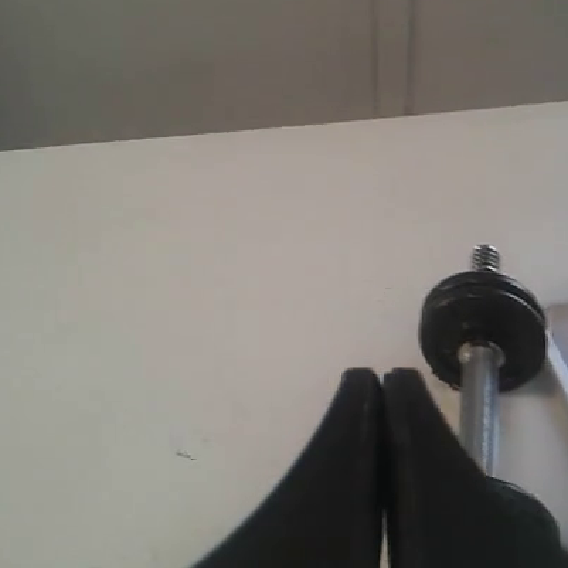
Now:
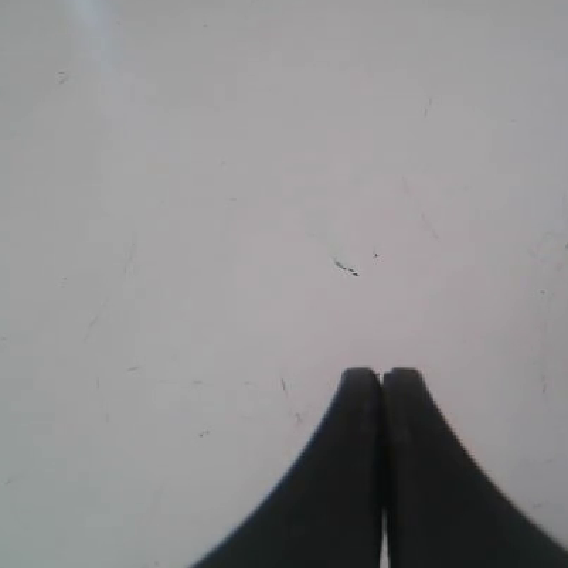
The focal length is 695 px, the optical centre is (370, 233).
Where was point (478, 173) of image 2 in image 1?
[265, 358]
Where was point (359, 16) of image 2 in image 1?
[165, 229]
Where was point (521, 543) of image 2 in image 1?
on the gripper
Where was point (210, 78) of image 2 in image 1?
[51, 310]
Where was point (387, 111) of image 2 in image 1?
[196, 316]
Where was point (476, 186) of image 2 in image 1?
[265, 370]
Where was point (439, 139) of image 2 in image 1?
[237, 334]
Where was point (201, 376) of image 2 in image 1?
[87, 566]
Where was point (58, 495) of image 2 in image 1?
out of view
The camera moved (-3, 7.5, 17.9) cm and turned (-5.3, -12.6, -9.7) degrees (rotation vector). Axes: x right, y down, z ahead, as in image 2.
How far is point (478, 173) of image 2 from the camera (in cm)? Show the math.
In image 1: (265, 358)
Lens distortion: small
With the camera's turn undone = (265, 358) rotated by (5.3, 12.6, 9.7) degrees = (405, 285)
Disparity in y = 285 − 173 = 112 px
Pixels from centre = 285 − 233 = 52 px
Depth = (focal length × move down − pixels from centre × move ahead) ÷ disparity = (695 × 7.5 − 52 × 17.9) ÷ 112 = (5212.5 − 930.8) ÷ 112 = 4281.7 ÷ 112 = 38.2 cm
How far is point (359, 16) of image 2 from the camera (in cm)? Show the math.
In image 1: (165, 229)
Lens distortion: small
With the camera's turn undone = (165, 229) rotated by (5.3, 12.6, 9.7) degrees = (331, 145)
Disparity in y = 145 − 16 = 129 px
Pixels from centre = 145 − 233 = -88 px
Depth = (focal length × move down − pixels from centre × move ahead) ÷ disparity = (695 × 7.5 − (-88) × 17.9) ÷ 129 = (5212.5 − (-1575.2)) ÷ 129 = 6787.7 ÷ 129 = 52.6 cm
